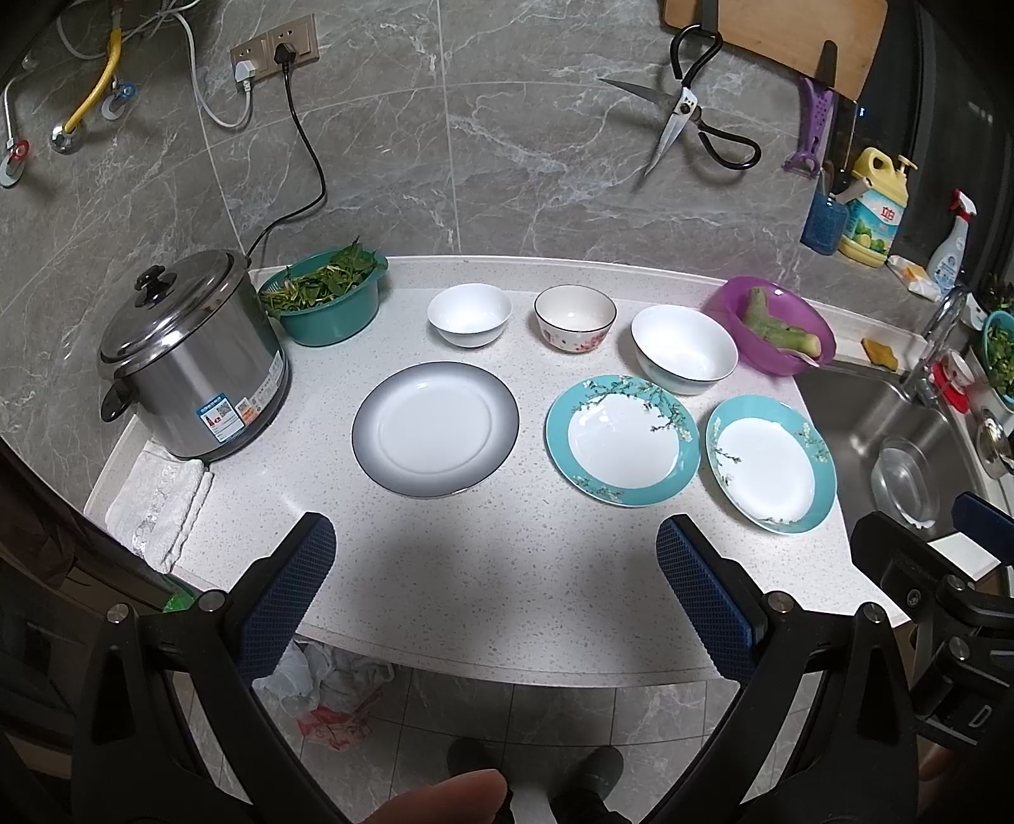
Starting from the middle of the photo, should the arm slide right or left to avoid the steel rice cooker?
right
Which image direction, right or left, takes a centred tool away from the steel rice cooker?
right
